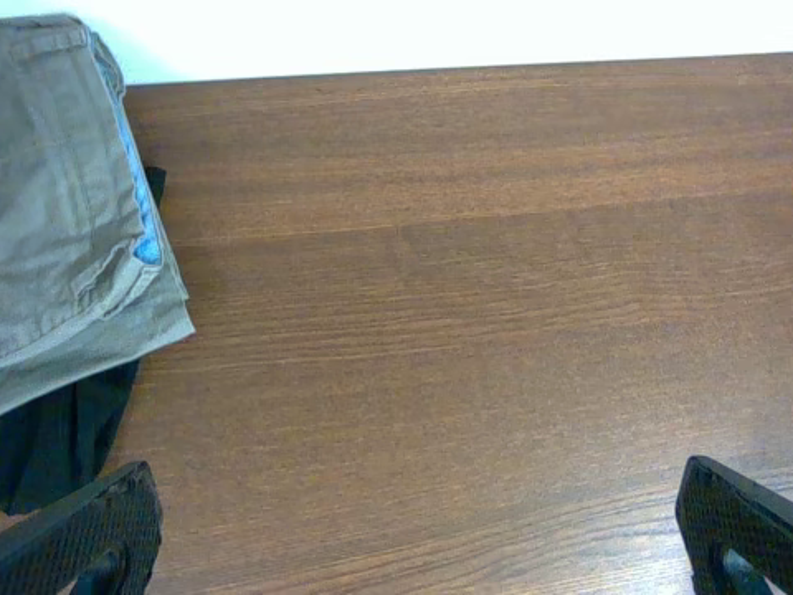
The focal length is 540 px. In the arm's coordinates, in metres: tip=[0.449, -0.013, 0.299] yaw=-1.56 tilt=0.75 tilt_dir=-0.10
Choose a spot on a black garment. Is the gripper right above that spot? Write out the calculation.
Black garment: pixel (30, 455)
Spot straight below the gripper: (375, 465)
Gap right in the picture ≈ -0.223 m
Gap up in the picture ≈ 0.003 m
Picture right, in the arm's axes = (cos(yaw), sin(yaw)) = (cos(-1.56), sin(-1.56)) = (0.011, -1.000)
Picture up, in the arm's axes = (-sin(yaw), cos(yaw)) = (1.000, 0.011)
Move = gap right * picture right + gap up * picture up = -0.223 * (0.011, -1.000) + 0.003 * (1.000, 0.011) = (0.001, 0.223) m
Goal = tip + move = (0.449, -0.013) + (0.001, 0.223) = (0.450, 0.210) m
Length of the move = sqrt(0.001^2 + 0.223^2) = 0.223 m
Lined up (within 0.02 m)? 0.223 >= 0.02, so no
